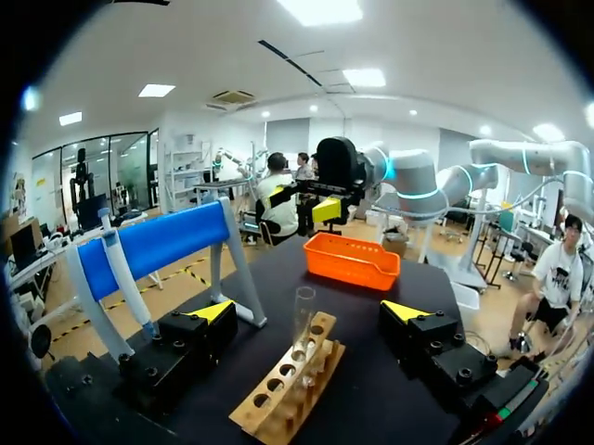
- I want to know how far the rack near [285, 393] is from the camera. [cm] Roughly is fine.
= 18
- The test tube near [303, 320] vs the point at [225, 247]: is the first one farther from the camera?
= No
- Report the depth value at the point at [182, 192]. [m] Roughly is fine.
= 3.70
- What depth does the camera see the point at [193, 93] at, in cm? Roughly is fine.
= 261
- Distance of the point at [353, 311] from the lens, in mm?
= 451
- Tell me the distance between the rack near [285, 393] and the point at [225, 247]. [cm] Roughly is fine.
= 252
